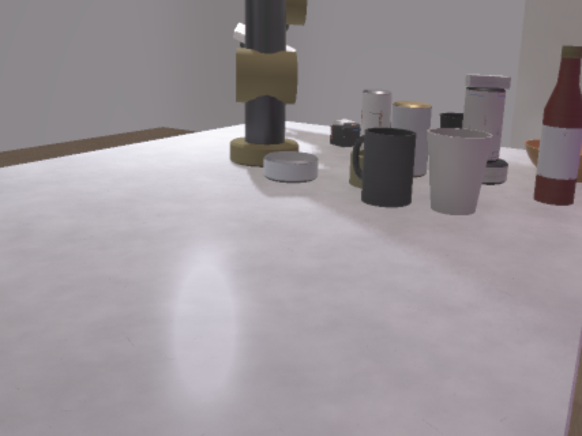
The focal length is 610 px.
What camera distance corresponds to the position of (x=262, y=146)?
3.428 ft

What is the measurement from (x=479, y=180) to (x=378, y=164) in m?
0.14

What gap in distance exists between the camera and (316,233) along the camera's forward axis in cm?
71.4

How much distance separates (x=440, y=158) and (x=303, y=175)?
242mm

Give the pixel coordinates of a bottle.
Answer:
(562,134)

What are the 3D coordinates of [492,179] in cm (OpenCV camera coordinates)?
(32.9, -6.4, 96.4)

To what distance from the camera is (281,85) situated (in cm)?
102.5

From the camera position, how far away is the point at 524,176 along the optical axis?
3.421ft

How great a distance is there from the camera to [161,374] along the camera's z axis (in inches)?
16.85

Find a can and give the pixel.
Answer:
(485,115)

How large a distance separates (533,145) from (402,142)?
1.385 ft

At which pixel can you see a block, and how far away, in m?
(487, 81), 0.941 m

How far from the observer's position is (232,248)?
0.66 meters

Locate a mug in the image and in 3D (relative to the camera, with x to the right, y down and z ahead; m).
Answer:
(386, 166), at (0.128, -0.069, 0.811)

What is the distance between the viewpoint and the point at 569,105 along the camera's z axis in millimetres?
816

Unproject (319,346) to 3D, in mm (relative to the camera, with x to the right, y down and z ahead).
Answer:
(22, 94, 460)

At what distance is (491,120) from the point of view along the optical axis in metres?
0.95
